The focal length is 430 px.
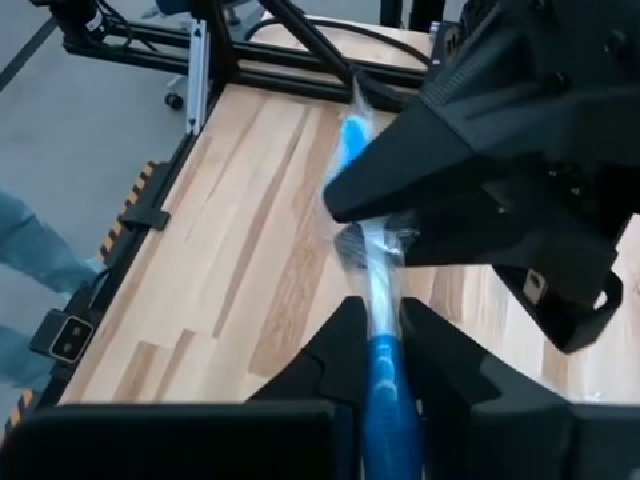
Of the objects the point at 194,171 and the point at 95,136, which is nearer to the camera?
the point at 194,171

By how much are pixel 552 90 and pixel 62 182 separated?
1.821 metres

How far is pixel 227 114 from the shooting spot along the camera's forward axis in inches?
25.55

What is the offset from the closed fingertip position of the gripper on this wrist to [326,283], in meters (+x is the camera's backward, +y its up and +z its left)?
(-0.408, -0.033, 0.009)

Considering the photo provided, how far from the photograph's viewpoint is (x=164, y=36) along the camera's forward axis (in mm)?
704

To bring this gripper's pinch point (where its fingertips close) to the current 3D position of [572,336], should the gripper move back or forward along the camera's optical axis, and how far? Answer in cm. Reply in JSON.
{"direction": "forward", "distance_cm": 5.6}

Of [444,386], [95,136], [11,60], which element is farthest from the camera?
[11,60]

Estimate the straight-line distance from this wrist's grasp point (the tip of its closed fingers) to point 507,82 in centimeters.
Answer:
7.0

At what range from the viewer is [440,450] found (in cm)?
6.9

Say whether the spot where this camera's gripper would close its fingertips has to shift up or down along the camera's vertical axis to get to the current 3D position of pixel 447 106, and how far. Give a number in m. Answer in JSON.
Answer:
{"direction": "up", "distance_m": 0.053}

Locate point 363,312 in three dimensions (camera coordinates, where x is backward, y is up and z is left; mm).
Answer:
(-94, -16, -10)

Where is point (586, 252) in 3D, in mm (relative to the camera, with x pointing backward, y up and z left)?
(-125, -4, -79)

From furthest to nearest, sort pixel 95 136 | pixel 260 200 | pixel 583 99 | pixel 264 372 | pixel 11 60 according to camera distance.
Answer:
pixel 11 60
pixel 95 136
pixel 260 200
pixel 264 372
pixel 583 99

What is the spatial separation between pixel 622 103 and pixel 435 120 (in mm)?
41

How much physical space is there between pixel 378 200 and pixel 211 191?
1.674ft

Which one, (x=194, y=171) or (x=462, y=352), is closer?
(x=462, y=352)

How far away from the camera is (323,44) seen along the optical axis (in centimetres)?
57.1

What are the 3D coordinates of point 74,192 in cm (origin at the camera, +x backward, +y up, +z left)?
(-159.4, 17.0, 88.3)

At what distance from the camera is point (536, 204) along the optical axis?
0.125 m

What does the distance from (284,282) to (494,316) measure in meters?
0.246

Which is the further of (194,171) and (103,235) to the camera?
(103,235)

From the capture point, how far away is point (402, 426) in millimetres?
76

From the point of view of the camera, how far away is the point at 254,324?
0.499 m

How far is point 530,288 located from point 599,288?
4.8 centimetres

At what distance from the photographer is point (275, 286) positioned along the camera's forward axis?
0.519 metres

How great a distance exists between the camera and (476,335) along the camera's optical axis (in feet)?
1.564

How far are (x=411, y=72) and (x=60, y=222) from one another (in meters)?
1.386
